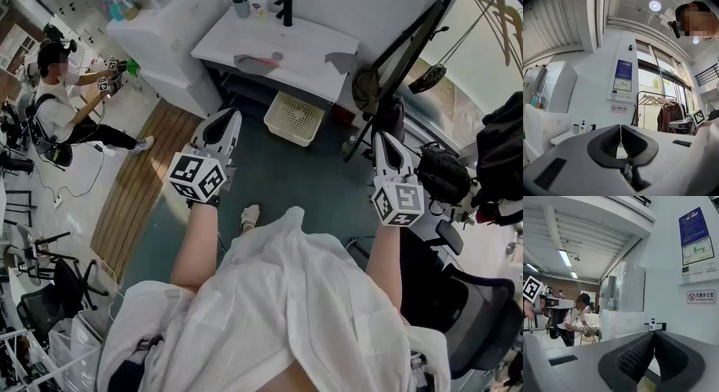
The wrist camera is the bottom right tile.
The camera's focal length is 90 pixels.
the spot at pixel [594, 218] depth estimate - 127 cm.
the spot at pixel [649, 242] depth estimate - 129 cm.
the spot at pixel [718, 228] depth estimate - 28 cm.
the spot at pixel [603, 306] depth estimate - 174 cm.
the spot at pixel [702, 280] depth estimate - 45 cm.
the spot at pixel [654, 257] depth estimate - 112 cm.
